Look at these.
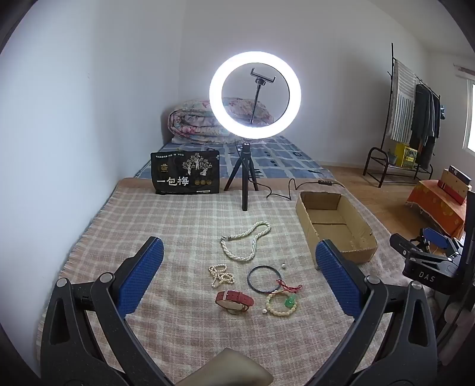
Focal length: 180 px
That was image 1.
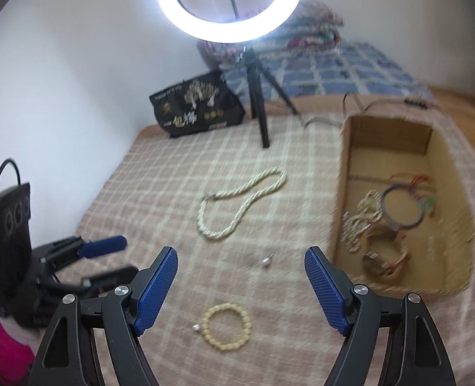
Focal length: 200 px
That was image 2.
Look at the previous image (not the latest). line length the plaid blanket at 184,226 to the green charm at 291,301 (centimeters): 32
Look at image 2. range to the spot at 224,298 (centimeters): 22
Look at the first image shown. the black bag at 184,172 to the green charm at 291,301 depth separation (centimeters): 30
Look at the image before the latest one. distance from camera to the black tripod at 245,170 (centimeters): 56
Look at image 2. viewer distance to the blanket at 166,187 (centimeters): 41
